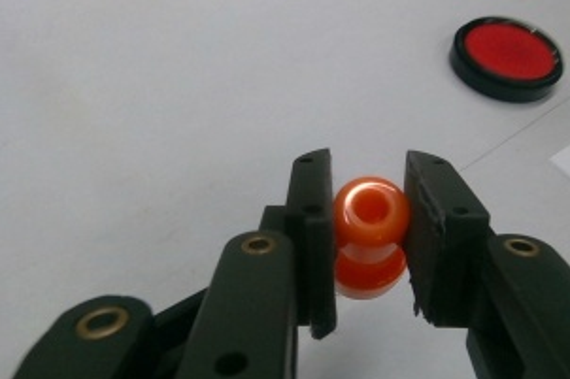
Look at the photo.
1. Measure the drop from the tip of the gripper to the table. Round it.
7cm
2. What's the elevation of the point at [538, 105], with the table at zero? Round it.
0cm
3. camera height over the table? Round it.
16cm
